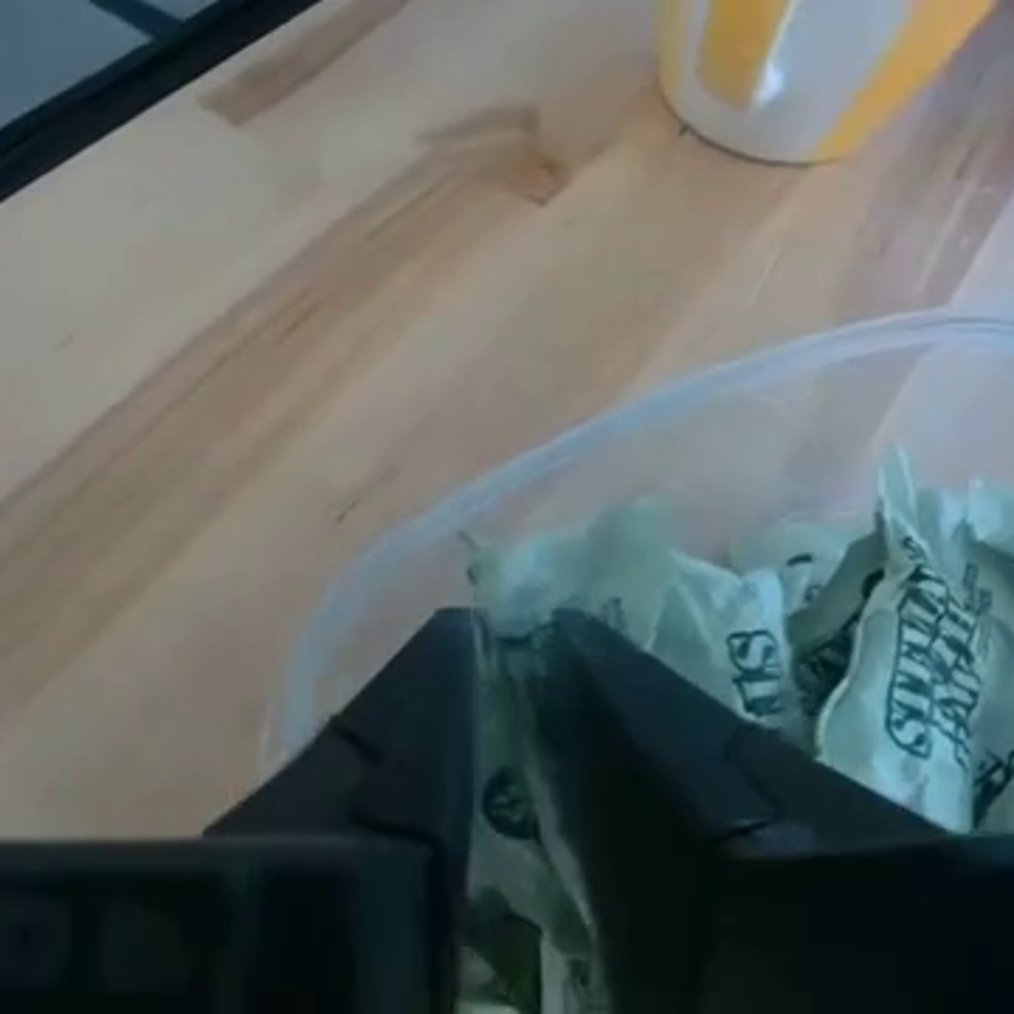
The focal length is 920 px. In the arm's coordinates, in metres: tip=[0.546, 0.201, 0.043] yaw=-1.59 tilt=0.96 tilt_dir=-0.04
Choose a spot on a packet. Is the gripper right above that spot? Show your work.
Packet: pixel (511, 775)
Going straight down, the gripper lands at: (500, 783)
Offset right in the picture ≈ -0.003 m
Offset up in the picture ≈ -0.014 m
Picture right, in the arm's axes = (cos(yaw), sin(yaw)) = (cos(-1.59), sin(-1.59)) = (-0.019, -1.000)
Picture up, in the arm's axes = (-sin(yaw), cos(yaw)) = (1.000, -0.019)
Move = offset right × picture right + offset up × picture up = -0.003 × (-0.019, -1.000) + (-0.014) × (1.000, -0.019) = (-0.014, 0.003) m
New position = tip + move = (0.546, 0.201) + (-0.014, 0.003) = (0.532, 0.204) m
Length of the move = √((-0.014)² + 0.003²) = 0.014 m
Lined up (within 0.02 m)? 0.014 < 0.02, so yes
